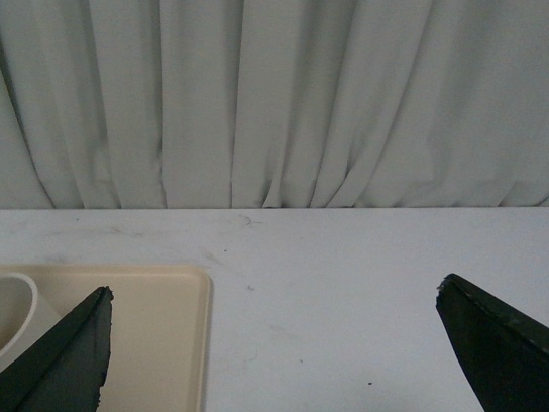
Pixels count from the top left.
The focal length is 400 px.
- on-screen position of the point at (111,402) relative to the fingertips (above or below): below
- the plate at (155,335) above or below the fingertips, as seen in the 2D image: below
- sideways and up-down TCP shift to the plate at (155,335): 81 millimeters to the left and 254 millimeters down
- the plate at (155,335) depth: 406 millimeters
